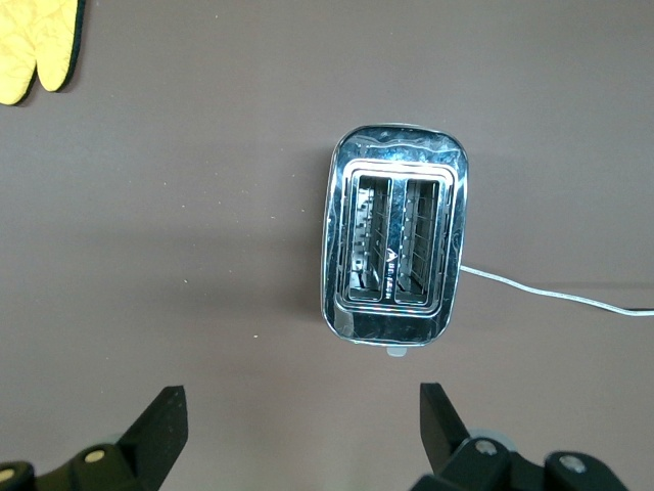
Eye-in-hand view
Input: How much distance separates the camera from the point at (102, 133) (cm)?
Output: It's 60.6 centimeters away.
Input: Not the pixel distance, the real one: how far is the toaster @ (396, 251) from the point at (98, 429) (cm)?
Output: 61.6 centimeters or so.
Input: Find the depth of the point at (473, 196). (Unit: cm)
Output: It's 61.0 centimeters away.
